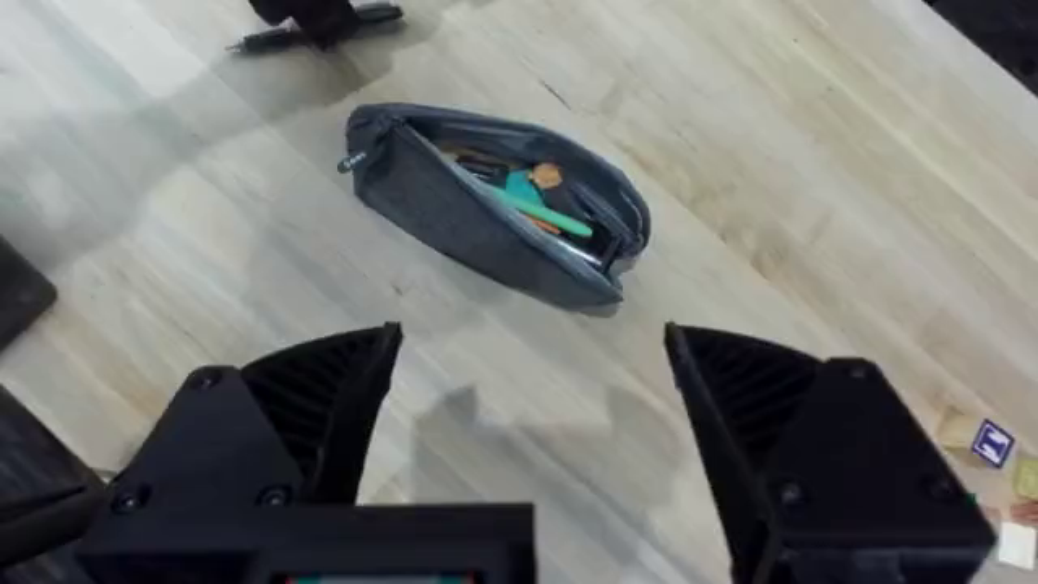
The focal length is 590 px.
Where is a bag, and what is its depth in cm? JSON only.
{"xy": [445, 164], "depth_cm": 39.3}
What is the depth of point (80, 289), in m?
0.446
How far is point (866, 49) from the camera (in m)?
0.545
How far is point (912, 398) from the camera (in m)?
0.495
